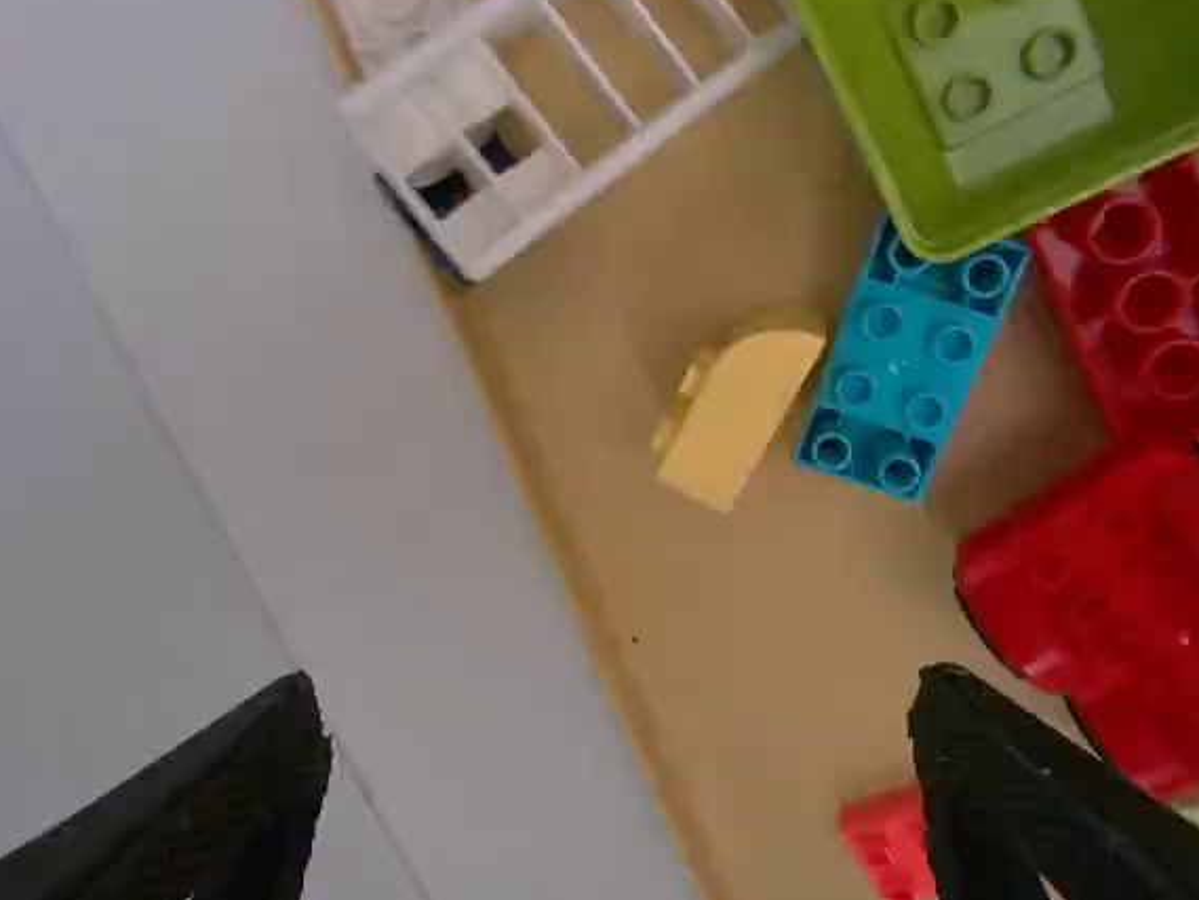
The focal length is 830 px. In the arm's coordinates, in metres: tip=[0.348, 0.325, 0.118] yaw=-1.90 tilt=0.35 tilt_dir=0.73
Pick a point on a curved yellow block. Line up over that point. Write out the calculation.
Curved yellow block: pixel (740, 386)
Where the gripper would land: (759, 439)
Offset right in the image: about -0.005 m
Offset up in the image: about 0.012 m
Image right, in the arm's axes = (cos(yaw), sin(yaw)) = (cos(-1.90), sin(-1.90)) = (-0.323, -0.946)
Image up, in the arm's axes = (-sin(yaw), cos(yaw)) = (0.946, -0.323)
Move = offset right * image right + offset up * image up = -0.005 * (-0.323, -0.946) + 0.012 * (0.946, -0.323) = (0.013, 0.001) m
New position = tip + move = (0.348, 0.325) + (0.013, 0.001) = (0.361, 0.326) m
Distance to move = sqrt(0.013^2 + 0.001^2) = 0.013 m
Lined up already (within 0.02 m)? 0.013 < 0.02, so yes
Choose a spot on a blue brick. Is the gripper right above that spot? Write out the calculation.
Blue brick: pixel (919, 323)
Where the gripper would land: (759, 439)
Offset right in the image: about 0.033 m
Offset up in the image: about 0.026 m
Image right, in the arm's axes = (cos(yaw), sin(yaw)) = (cos(-1.90), sin(-1.90)) = (-0.323, -0.946)
Image up, in the arm's axes = (-sin(yaw), cos(yaw)) = (0.946, -0.323)
Move = offset right * image right + offset up * image up = 0.033 * (-0.323, -0.946) + 0.026 * (0.946, -0.323) = (0.014, -0.040) m
New position = tip + move = (0.348, 0.325) + (0.014, -0.040) = (0.362, 0.285) m
Distance to move = sqrt(0.014^2 + (-0.040)^2) = 0.042 m
Lined up (within 0.02 m)? 0.042 >= 0.02, so no
